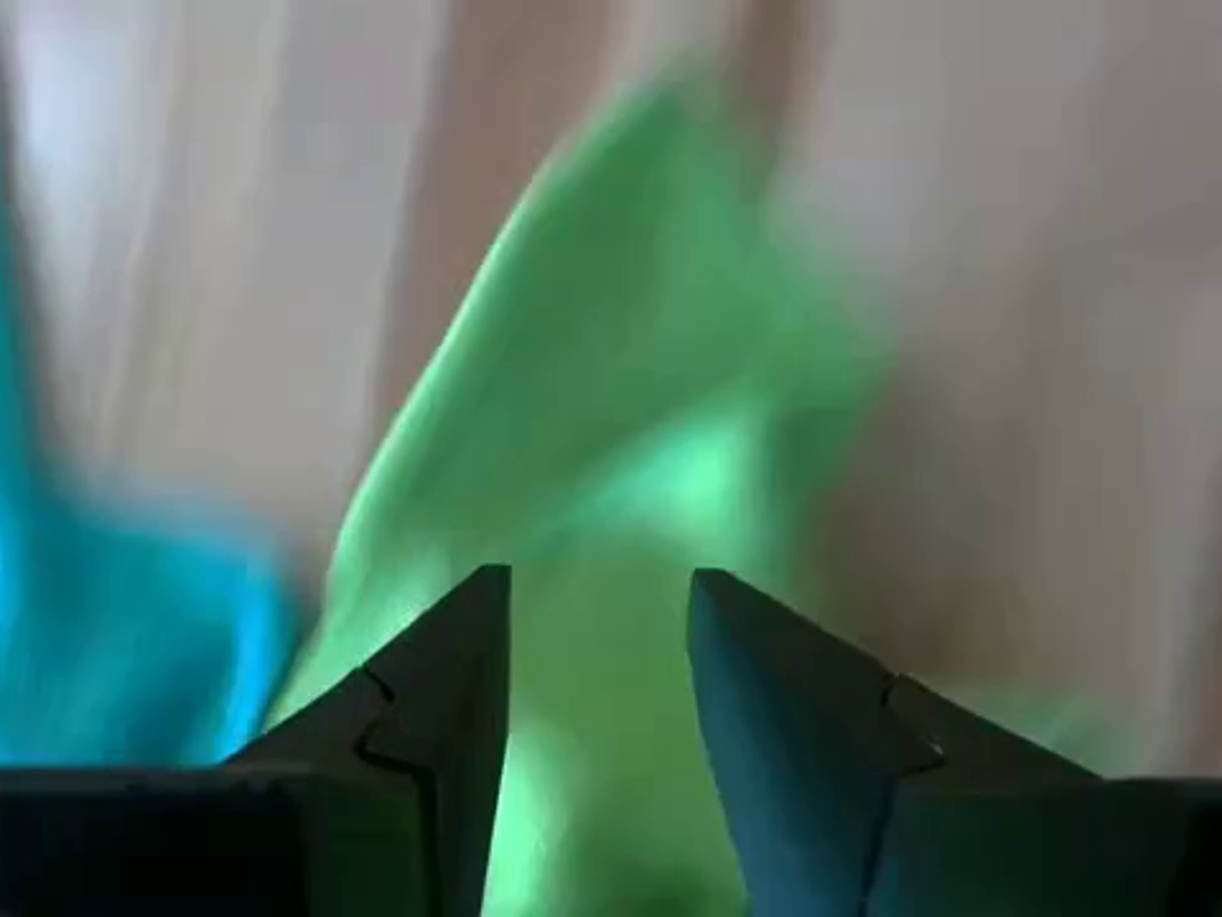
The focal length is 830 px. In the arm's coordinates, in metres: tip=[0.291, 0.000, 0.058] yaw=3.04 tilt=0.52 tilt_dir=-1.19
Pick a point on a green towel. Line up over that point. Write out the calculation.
Green towel: pixel (609, 434)
Going straight down, the gripper lands at: (665, 590)
Error right in the image ~ -0.011 m
Error up in the image ~ 0.032 m
Image right, in the arm's axes = (cos(yaw), sin(yaw)) = (cos(3.04), sin(3.04)) = (-0.995, 0.101)
Image up, in the arm's axes = (-sin(yaw), cos(yaw)) = (-0.101, -0.995)
Move = error right * image right + error up * image up = -0.011 * (-0.995, 0.101) + 0.032 * (-0.101, -0.995) = (0.008, -0.033) m
New position = tip + move = (0.291, 0.000) + (0.008, -0.033) = (0.299, -0.033) m
Length of the move = sqrt(0.008**2 + (-0.033)**2) = 0.034 m
Lined up already (within 0.02 m)? 0.034 >= 0.02, so no
